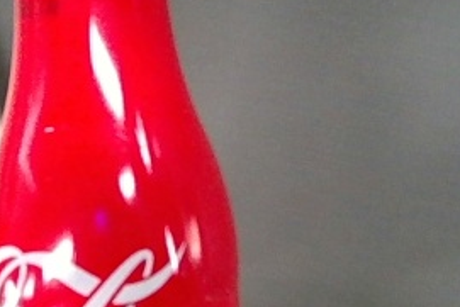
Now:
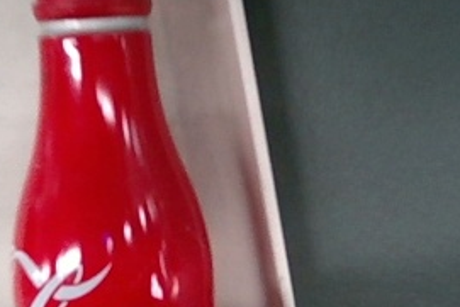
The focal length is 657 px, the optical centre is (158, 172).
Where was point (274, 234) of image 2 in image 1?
hidden
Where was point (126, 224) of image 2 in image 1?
moved
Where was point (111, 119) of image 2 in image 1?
moved
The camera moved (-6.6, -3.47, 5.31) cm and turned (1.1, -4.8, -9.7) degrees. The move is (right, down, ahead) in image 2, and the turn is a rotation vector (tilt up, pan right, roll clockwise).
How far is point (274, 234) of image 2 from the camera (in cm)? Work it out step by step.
Match in image 1: hidden, so can't triangulate
Depth by eye ≈ 19.6 cm
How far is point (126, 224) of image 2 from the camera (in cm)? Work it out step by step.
Match in image 1: it moved, so can't triangulate
Depth by eye ≈ 15.8 cm
